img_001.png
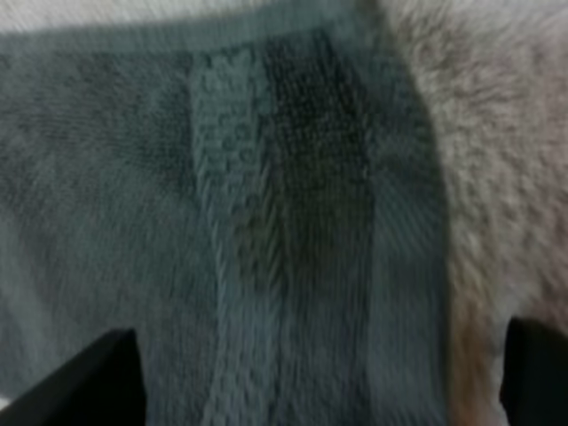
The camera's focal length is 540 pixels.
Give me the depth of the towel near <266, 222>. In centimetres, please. Its depth is about 13.5 cm.
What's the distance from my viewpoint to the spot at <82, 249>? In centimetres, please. 17.2 cm, roughly.
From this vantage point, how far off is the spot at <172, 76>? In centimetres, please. Approximately 14.4 cm.
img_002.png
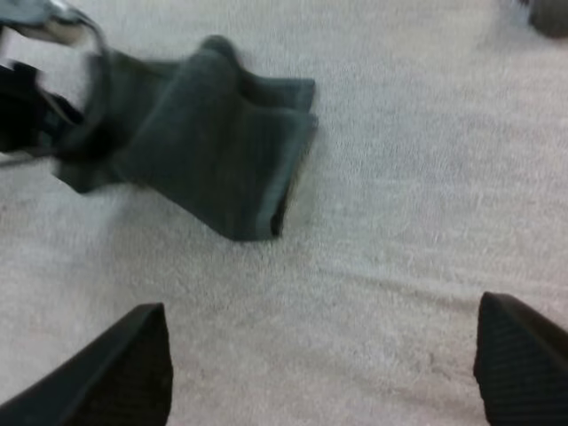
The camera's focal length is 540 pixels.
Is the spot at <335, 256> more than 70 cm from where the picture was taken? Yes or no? no
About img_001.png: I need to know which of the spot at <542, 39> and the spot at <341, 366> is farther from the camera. The spot at <341, 366>, it's more distant.
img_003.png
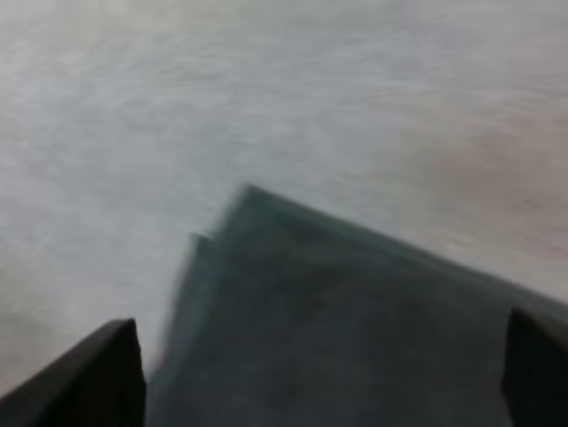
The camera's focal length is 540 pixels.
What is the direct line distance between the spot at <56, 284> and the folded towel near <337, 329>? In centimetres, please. My estimate is 21.0 cm.
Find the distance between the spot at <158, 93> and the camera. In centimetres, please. 35.8 cm, roughly.
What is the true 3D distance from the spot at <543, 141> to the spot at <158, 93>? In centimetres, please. The distance is about 23.4 cm.
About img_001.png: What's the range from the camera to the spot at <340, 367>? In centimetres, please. I'd estimate 13.2 cm.
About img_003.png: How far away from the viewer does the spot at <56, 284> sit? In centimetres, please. Maybe 38.5 cm.
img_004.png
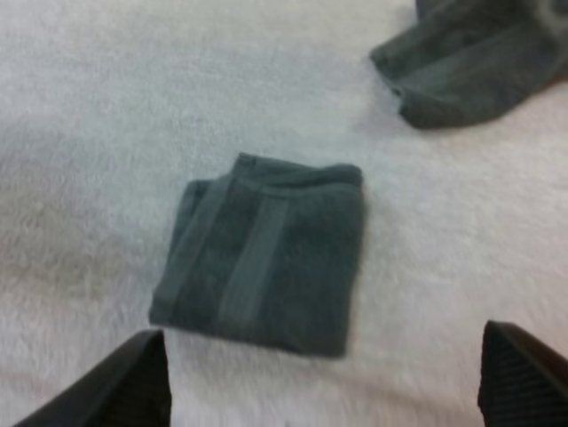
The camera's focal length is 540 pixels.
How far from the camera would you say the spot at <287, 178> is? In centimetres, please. I'd estimate 45.8 cm.
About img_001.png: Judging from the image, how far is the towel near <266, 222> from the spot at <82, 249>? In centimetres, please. It comes to 7.1 cm.
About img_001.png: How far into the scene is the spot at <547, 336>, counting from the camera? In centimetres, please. Maybe 8.5 cm.
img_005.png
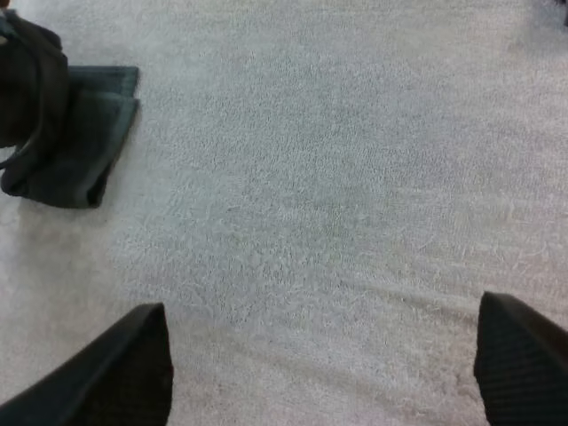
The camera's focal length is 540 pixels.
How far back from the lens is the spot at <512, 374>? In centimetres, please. It's about 9.8 cm away.
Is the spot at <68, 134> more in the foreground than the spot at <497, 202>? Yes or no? no
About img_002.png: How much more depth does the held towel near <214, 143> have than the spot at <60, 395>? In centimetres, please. It's 40.2 cm deeper.
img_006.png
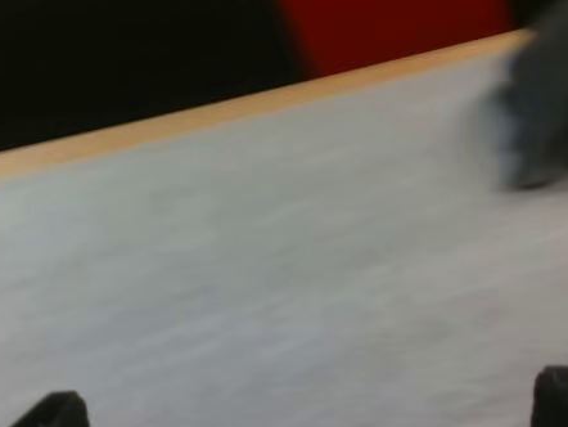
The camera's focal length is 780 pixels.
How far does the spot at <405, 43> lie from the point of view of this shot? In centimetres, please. 105.0 cm from the camera.
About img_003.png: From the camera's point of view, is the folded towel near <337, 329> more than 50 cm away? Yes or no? no
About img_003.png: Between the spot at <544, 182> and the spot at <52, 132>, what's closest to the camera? The spot at <544, 182> is nearer the lens.
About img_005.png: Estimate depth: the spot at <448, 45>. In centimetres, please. I'd say 45.2 cm.
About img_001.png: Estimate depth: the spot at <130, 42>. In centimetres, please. Somewhere near 14.9 cm.
